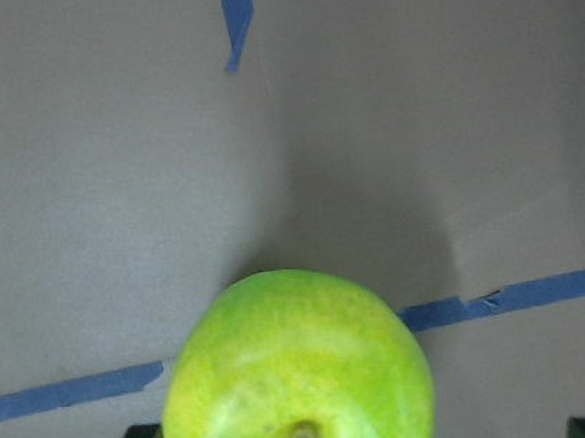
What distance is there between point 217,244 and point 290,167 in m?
0.037

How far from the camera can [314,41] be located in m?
0.215

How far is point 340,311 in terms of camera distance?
7.39 inches

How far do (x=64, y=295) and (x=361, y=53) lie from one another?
0.437ft

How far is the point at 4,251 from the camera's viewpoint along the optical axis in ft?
0.763

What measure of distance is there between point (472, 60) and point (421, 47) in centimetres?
1.8

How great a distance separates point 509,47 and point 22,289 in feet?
0.613

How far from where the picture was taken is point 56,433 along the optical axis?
247mm

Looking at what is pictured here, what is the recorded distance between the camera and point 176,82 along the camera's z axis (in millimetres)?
218

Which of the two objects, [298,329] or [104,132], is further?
[104,132]

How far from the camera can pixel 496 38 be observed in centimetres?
21.3

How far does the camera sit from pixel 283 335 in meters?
0.183

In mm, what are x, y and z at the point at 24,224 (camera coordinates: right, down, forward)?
(-92, 2, 230)

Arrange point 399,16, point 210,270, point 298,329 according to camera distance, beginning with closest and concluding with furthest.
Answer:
point 298,329, point 399,16, point 210,270

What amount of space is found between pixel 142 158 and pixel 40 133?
3.5 cm

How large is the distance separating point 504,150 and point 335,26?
0.234 ft

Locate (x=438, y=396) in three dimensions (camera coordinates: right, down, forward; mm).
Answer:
(53, 65, 241)

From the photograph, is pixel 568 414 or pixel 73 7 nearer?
pixel 73 7

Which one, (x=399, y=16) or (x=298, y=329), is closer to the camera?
(x=298, y=329)

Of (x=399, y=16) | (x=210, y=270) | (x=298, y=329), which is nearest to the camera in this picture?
(x=298, y=329)

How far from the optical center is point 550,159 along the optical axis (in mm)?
221

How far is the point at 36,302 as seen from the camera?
0.775 feet

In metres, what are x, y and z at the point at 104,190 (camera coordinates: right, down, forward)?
(-0.064, -0.010, 0.227)
